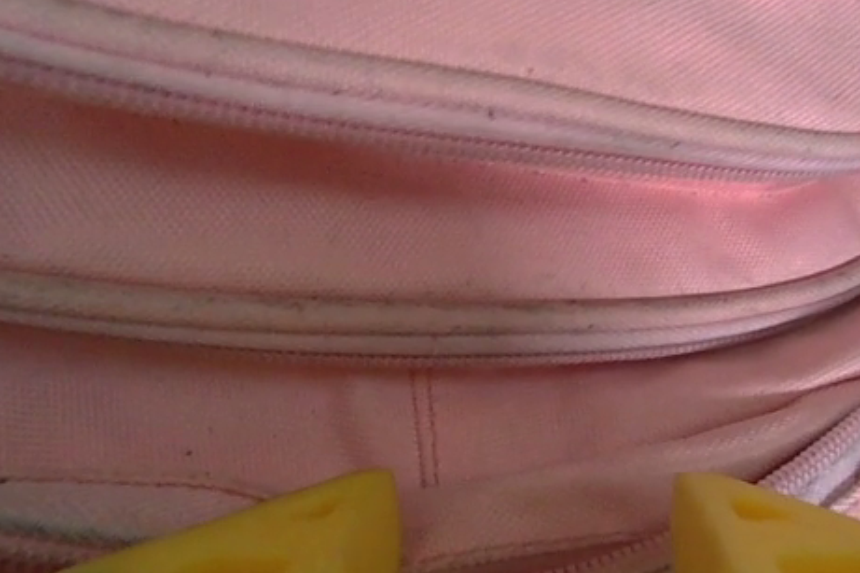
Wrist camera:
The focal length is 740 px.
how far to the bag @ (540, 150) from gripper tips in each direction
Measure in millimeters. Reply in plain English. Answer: The fingertips need to go 1 mm right, 37 mm up and 31 mm forward.
